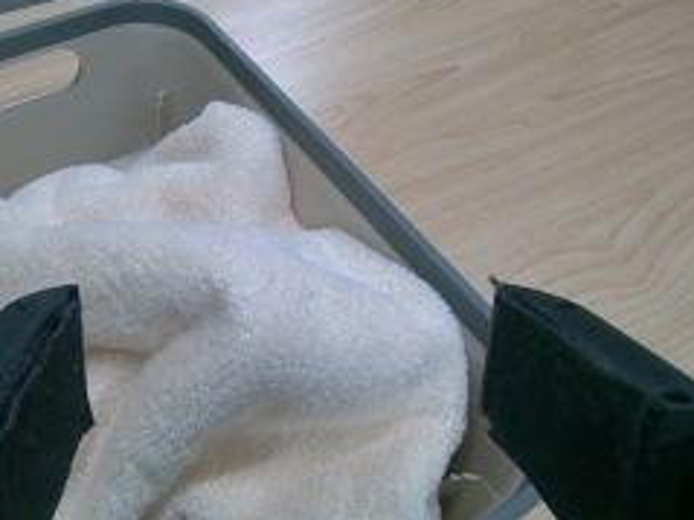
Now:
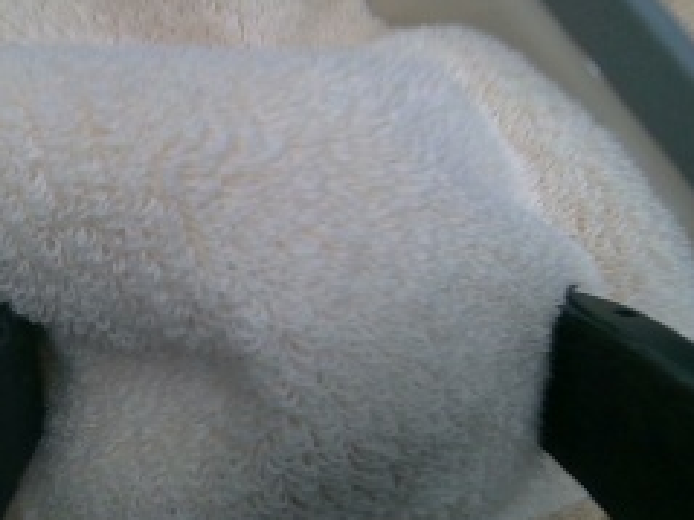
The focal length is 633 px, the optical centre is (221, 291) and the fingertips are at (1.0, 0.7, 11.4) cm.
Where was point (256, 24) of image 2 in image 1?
[238, 222]
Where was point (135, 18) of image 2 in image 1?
[175, 218]
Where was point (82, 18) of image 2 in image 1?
[159, 218]
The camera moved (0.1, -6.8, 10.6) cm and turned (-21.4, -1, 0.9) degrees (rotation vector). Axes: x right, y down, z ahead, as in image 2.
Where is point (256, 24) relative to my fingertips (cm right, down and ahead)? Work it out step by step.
Same point in image 1: (238, 222)
Lens distortion: small
Without the rotation = (238, 222) rotated by (21.4, 1, -0.9) degrees = (249, -41)
Shift in y = -41 - 24 = -65 px
Pixels from centre = -41 - 291 = -332 px
Depth = (focal length × move down - pixels from centre × move ahead) / shift = (633 × (-6.8) - (-332) × 10.6) / (-65) = (-4304.4 - (-3519.2)) / (-65) = -785.2 / (-65) = 12.1 cm
Right of the camera = (x - centre x) × depth / focal length = (256 - 221) × 12.1 / 633 = 0.7 cm
Down from the camera = (y - centre y) × depth / focal length = (24 - 291) × 12.1 / 633 = -5.1 cm
From the fingertips = (right, down, depth) - fingertips = (0.7, -5.1, 12.1) - (1.0, 0.7, 11.4) = (-0.3, -5.8, 0.7) cm
Between the fingers? no
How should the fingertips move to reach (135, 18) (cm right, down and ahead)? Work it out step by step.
Same point in image 1: (175, 218)
Lens distortion: small
Without the rotation = (175, 218) rotated by (21.4, 1, -0.9) degrees = (178, -44)
Shift in y = -44 - 18 = -62 px
Pixels from centre = -44 - 291 = -335 px
Depth = (focal length × move down - pixels from centre × move ahead) / shift = (633 × (-6.8) - (-335) × 10.6) / (-62) = (-4304.4 - (-3551)) / (-62) = -753.4 / (-62) = 12.2 cm
Right of the camera = (x - centre x) × depth / focal length = (135 - 221) × 12.2 / 633 = -1.7 cm
Down from the camera = (y - centre y) × depth / focal length = (18 - 291) × 12.2 / 633 = -5.3 cm
From the fingertips = (right, down, depth) - fingertips = (-1.7, -5.3, 12.2) - (1.0, 0.7, 11.4) = (-2.7, -6.0, 0.8) cm
Between the fingers? no
